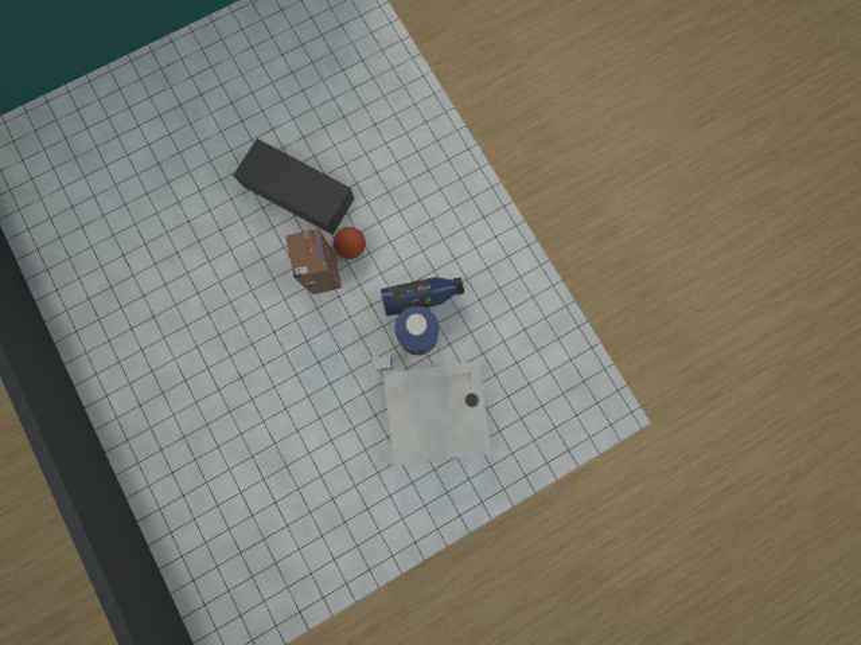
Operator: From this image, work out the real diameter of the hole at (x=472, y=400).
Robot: about 24 mm
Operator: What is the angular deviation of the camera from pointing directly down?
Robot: about 8 deg
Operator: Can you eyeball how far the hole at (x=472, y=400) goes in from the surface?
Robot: about 42 mm
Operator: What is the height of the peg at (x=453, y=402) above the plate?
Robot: about 14 mm
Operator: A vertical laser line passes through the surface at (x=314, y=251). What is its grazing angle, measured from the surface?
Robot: about 89 deg
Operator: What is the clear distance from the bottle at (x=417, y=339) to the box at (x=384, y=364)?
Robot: about 25 mm
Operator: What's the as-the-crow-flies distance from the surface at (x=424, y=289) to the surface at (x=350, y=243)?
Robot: about 148 mm
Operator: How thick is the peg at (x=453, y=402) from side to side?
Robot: about 19 mm
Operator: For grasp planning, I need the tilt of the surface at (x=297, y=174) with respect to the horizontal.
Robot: about 0 deg
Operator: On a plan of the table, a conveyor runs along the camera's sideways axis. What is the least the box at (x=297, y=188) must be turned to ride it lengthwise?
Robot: about 29 deg
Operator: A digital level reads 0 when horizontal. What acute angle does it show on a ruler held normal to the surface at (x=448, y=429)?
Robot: about 90 deg
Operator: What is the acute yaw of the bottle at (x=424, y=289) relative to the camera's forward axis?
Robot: about 74 deg
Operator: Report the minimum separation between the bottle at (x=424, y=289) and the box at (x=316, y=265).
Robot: about 72 mm
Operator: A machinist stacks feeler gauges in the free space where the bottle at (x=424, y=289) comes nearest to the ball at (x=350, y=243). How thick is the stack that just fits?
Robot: about 71 mm
